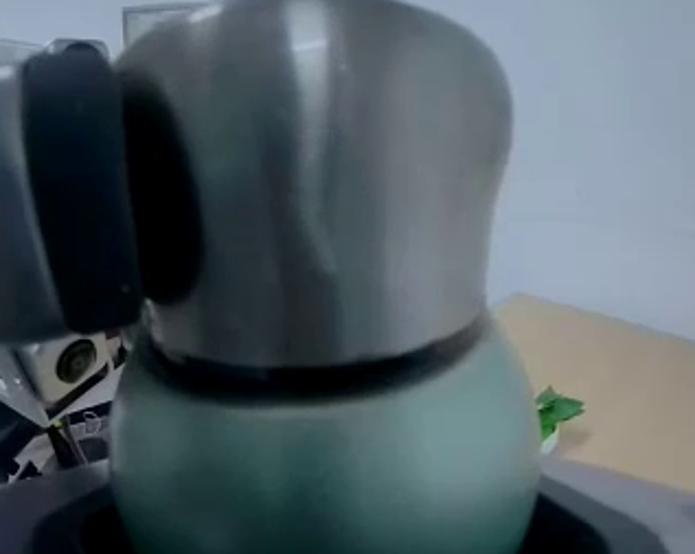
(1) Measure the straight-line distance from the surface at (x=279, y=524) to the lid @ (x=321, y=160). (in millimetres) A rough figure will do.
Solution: Roughly 91 mm.
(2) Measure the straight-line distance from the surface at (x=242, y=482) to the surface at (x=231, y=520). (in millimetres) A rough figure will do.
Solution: Roughly 12 mm.
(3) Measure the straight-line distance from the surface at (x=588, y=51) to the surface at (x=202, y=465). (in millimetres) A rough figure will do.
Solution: Roughly 1016 mm.
